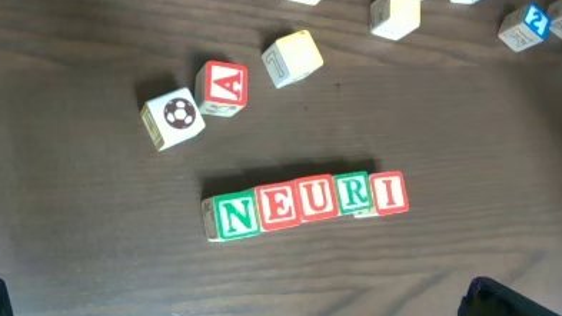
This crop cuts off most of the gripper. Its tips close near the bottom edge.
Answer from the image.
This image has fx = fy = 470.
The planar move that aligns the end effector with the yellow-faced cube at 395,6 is 14 cm right and 0 cm up.
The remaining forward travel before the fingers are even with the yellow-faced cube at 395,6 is 32 cm.
